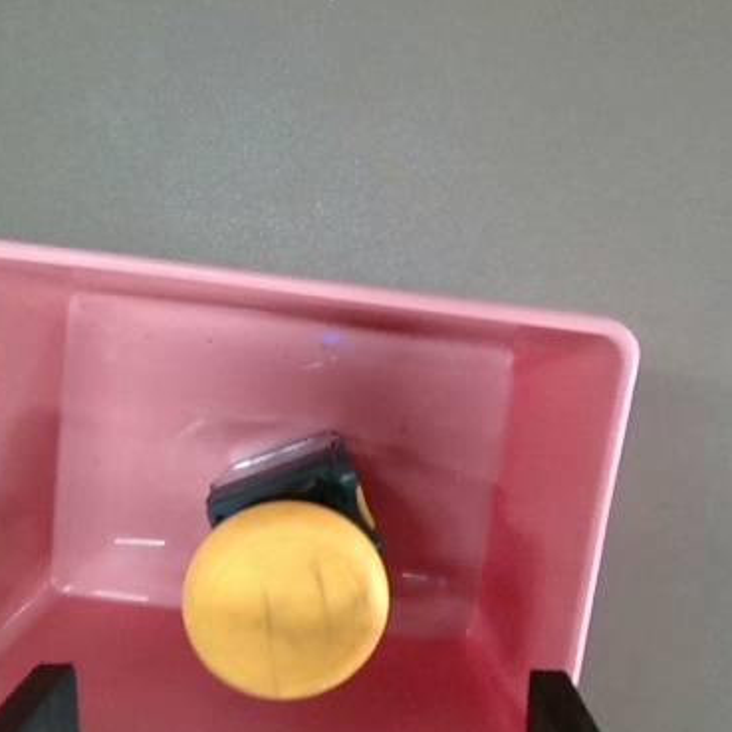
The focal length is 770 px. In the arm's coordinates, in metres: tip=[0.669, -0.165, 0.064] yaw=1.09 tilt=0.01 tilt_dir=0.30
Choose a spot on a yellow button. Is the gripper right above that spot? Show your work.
Yellow button: at (286, 590)
Where the gripper would land: (319, 584)
Gap right in the image ≈ -0.003 m
Gap up in the image ≈ 0.029 m
Image right, in the arm's axes = (cos(yaw), sin(yaw)) = (cos(1.09), sin(1.09)) = (0.462, 0.887)
Image up, in the arm's axes = (-sin(yaw), cos(yaw)) = (-0.887, 0.462)
Move = gap right · image right + gap up · image up = -0.003 · (0.462, 0.887) + 0.029 · (-0.887, 0.462) = (-0.027, 0.011) m
New position = tip + move = (0.669, -0.165) + (-0.027, 0.011) = (0.642, -0.154) m
Length of the move = √((-0.027)² + 0.011²) = 0.029 m
Lined up (within 0.02 m)? 0.029 ≥ 0.02, so no
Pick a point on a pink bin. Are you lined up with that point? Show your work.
Pink bin: at (80, 387)
Where the gripper would land: (319, 584)
Gap right in the image ≈ -0.066 m
Gap up in the image ≈ 0.060 m
Image right, in the arm's axes = (cos(yaw), sin(yaw)) = (cos(1.09), sin(1.09)) = (0.462, 0.887)
Image up, in the arm's axes = (-sin(yaw), cos(yaw)) = (-0.887, 0.462)
Move = gap right · image right + gap up · image up = -0.066 · (0.462, 0.887) + 0.060 · (-0.887, 0.462) = (-0.084, -0.031) m
New position = tip + move = (0.669, -0.165) + (-0.084, -0.031) = (0.585, -0.196) m
Length of the move = √((-0.084)² + (-0.031)²) = 0.090 m
Lined up (within 0.02 m)? 0.090 ≥ 0.02, so no
